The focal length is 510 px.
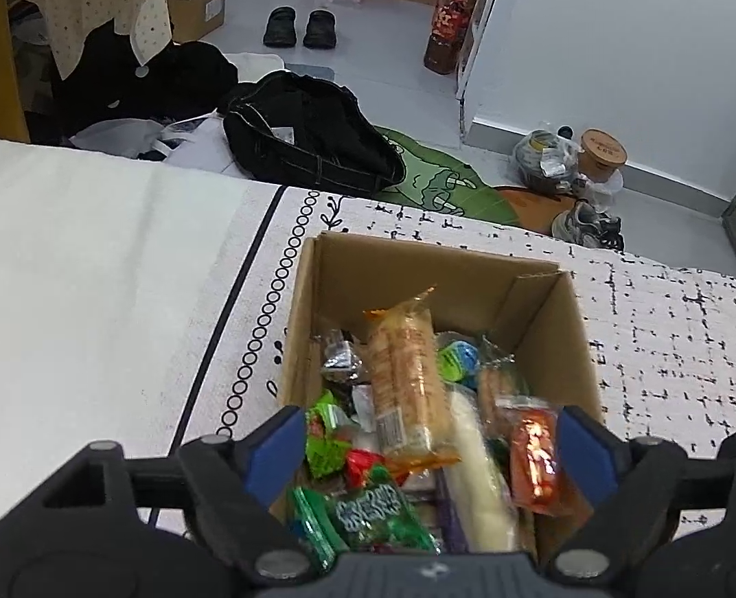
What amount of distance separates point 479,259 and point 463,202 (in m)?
0.93

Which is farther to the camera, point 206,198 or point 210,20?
point 210,20

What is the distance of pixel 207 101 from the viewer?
1.14 m

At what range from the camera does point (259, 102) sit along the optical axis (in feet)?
3.08

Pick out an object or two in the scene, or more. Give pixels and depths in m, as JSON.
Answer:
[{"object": "cardboard box", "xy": [329, 274], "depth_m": 0.297}, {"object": "tall biscuit pack", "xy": [405, 377], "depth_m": 0.258}]

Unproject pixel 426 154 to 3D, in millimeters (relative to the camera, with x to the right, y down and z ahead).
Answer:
(146, -374, 1283)

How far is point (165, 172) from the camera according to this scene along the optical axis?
0.43 m

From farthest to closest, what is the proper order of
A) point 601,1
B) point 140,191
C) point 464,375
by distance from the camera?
point 601,1
point 140,191
point 464,375

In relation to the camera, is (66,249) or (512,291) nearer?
(512,291)

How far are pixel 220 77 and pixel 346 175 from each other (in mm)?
531

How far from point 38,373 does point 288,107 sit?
76.8 centimetres

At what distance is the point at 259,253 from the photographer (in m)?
0.39

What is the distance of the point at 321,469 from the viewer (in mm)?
252

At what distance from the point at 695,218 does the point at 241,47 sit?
1607 mm

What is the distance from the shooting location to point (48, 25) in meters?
0.78

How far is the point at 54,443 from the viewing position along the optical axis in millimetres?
269

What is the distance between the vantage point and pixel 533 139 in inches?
46.35

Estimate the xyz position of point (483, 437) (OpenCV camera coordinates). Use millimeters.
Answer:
(61, 75, 264)
